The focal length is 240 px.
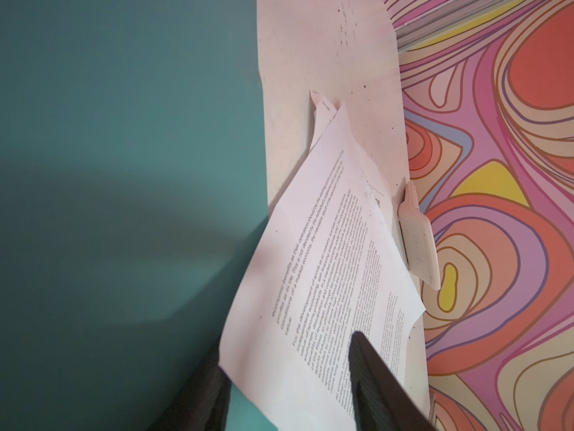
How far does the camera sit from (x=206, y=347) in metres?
0.09

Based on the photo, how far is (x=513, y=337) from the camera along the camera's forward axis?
0.44 m

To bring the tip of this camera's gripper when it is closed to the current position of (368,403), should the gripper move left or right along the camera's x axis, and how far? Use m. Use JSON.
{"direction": "right", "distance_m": 0.026}

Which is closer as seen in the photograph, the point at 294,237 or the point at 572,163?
the point at 294,237

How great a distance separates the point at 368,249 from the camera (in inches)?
9.72

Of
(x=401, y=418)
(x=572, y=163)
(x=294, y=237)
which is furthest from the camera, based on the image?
(x=572, y=163)

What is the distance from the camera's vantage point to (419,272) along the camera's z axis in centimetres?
38.2

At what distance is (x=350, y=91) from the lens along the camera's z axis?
9.56 inches

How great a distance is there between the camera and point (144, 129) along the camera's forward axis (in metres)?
0.08

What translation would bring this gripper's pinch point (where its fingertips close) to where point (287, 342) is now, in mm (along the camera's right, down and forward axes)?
(1, 14, 35)

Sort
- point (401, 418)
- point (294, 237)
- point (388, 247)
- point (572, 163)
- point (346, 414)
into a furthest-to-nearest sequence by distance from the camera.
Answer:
1. point (572, 163)
2. point (388, 247)
3. point (346, 414)
4. point (294, 237)
5. point (401, 418)

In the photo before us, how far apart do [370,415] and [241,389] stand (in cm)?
5.3

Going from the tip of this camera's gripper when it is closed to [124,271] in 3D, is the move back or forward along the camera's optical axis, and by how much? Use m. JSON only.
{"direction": "back", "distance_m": 0.023}

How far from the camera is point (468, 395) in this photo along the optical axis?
1.577 feet

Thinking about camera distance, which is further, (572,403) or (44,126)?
(572,403)

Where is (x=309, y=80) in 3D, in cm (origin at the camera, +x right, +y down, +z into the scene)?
(1.6, -9.2, 17.4)

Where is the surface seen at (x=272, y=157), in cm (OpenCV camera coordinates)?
(-0.8, -3.0, 13.3)

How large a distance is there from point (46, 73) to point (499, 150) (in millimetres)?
612

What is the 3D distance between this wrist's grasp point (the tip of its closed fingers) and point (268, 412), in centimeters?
4.3

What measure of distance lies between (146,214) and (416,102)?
0.62 metres

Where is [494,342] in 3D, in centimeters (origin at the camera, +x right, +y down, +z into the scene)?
(39.1, 22.4, 45.5)

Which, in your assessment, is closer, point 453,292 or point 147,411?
point 147,411

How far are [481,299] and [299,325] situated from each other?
503 millimetres

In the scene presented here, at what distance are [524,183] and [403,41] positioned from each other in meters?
0.37

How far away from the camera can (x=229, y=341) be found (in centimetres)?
9.9

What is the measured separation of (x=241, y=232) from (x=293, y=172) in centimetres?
5.6

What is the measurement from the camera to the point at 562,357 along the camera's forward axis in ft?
1.32
